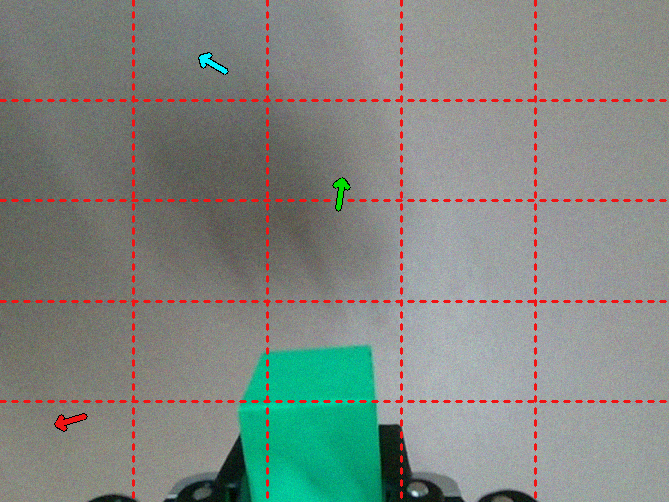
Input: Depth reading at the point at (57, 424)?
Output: In camera coordinates, the point at (57, 424) has a depth of 11.5 inches.
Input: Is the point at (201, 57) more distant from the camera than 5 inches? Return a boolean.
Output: true
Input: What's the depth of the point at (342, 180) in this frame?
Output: The camera sees the point at (342, 180) at a depth of 10.7 inches.
